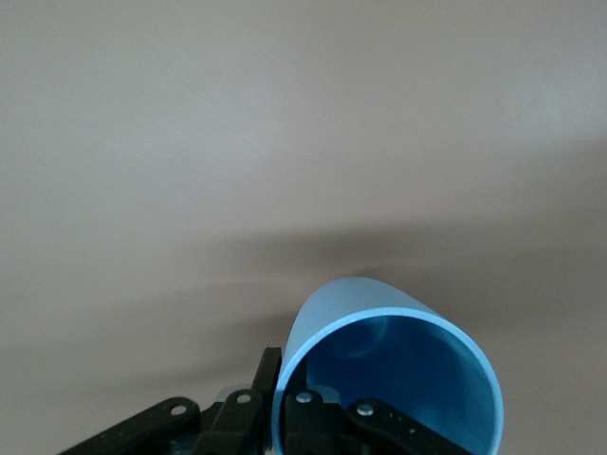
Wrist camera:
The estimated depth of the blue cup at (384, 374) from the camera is twenty-two centimetres.
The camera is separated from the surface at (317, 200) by twenty-six centimetres.
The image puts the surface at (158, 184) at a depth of twenty-five centimetres.
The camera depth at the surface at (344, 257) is twenty-seven centimetres.
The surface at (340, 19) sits twenty-five centimetres from the camera.
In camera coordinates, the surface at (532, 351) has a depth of twenty-seven centimetres.
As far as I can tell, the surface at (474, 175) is twenty-five centimetres from the camera.
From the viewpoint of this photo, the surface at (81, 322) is twenty-six centimetres away.
